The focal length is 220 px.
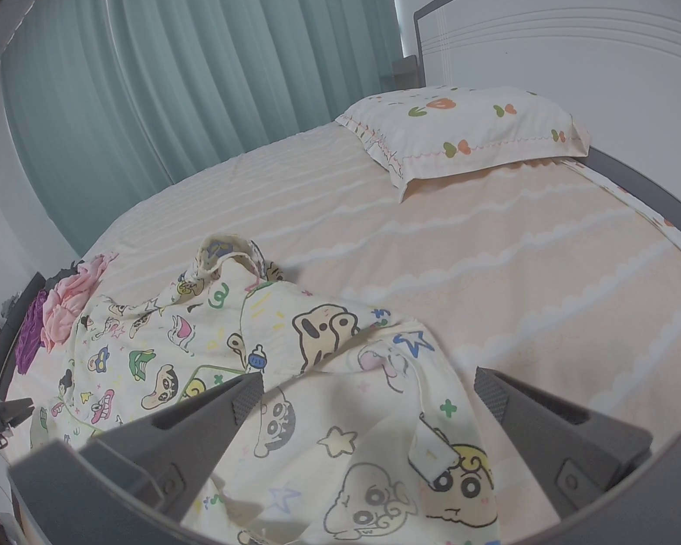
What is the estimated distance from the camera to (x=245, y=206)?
0.424m

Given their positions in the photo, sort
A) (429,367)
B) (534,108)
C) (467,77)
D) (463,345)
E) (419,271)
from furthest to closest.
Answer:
1. (467,77)
2. (534,108)
3. (419,271)
4. (463,345)
5. (429,367)

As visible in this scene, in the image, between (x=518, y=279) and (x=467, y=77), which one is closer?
(x=518, y=279)

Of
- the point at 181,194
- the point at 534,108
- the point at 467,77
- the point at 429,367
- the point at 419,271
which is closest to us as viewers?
the point at 429,367

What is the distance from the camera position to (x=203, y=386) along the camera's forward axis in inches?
5.74

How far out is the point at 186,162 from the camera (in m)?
1.244

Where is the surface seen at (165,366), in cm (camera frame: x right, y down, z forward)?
(-17.5, 9.3, 18.4)

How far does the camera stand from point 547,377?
0.102m

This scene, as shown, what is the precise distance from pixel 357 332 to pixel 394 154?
0.267 metres

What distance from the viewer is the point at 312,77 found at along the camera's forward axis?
1016mm

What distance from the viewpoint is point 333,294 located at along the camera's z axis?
0.200 metres

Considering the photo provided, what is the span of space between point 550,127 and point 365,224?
1.242 ft

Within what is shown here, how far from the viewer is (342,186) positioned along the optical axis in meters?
0.359

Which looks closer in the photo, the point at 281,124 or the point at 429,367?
the point at 429,367

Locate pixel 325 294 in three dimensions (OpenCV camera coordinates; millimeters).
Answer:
(-14, 20, 203)

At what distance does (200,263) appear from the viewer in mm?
174

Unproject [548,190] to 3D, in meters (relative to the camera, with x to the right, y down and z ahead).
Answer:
(0.286, -0.112, 0.222)

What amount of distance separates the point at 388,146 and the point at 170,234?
0.511m

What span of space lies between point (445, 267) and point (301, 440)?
0.172 meters

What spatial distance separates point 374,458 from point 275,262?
0.216 meters

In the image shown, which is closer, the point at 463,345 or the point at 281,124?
the point at 463,345

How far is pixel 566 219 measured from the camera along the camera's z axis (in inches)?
7.11

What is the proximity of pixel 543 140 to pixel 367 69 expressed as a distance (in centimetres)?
127.0
